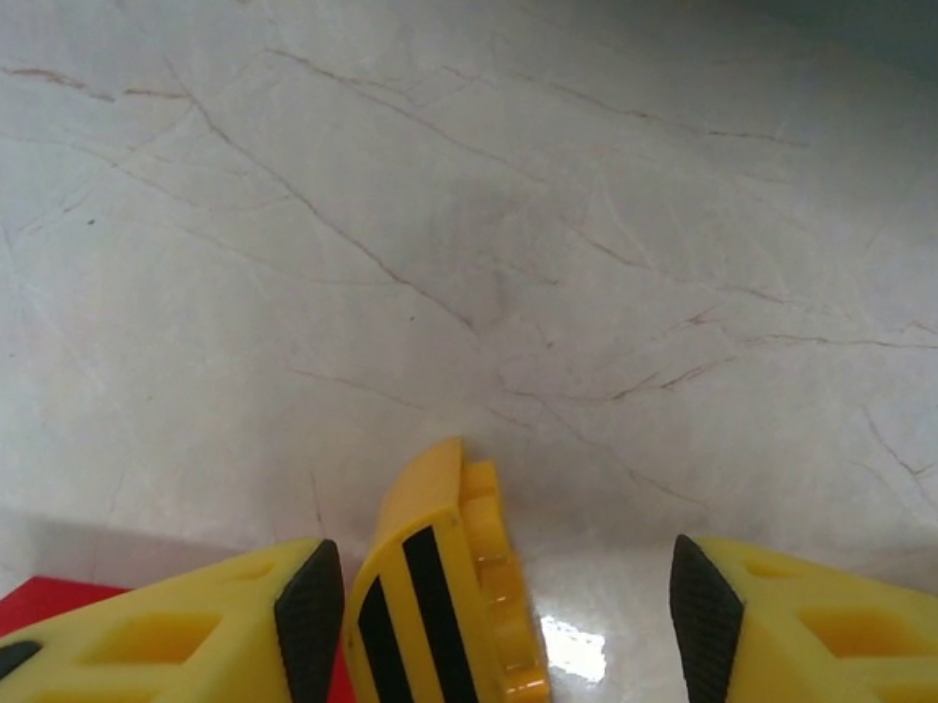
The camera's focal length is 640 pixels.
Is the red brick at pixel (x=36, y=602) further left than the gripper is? Yes.
